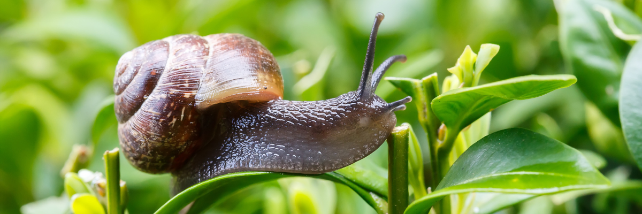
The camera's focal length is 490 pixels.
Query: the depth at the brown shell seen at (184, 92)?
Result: About 6.4 centimetres.
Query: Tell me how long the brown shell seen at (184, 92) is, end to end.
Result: I'd guess 2.2 centimetres.
